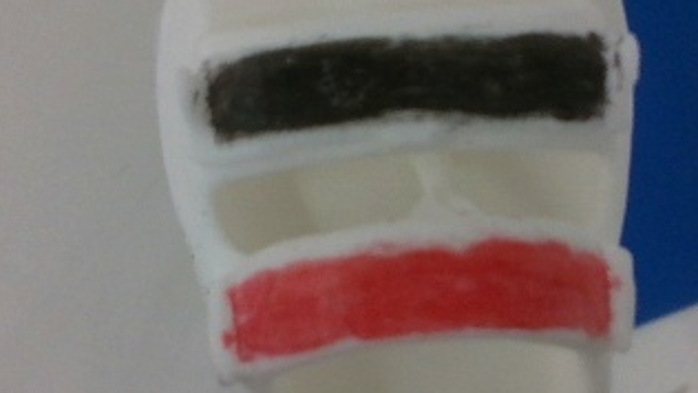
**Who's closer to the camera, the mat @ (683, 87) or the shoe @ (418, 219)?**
Between the mat @ (683, 87) and the shoe @ (418, 219), the lens is nearest to the shoe.

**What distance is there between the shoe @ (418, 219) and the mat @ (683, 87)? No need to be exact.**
As the crow flies, the shoe @ (418, 219) to the mat @ (683, 87) is 18 cm.

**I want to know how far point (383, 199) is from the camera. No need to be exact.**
Looking through the camera, point (383, 199) is about 10 cm away.

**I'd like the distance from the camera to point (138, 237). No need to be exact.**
The range from the camera to point (138, 237) is 25 cm.

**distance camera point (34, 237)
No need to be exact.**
The distance from the camera to point (34, 237) comes out to 25 cm.

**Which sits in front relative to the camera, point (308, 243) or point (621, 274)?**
Of point (621, 274) and point (308, 243), the one nearer the lens is point (308, 243).

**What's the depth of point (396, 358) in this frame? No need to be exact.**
Point (396, 358) sits 10 cm from the camera.

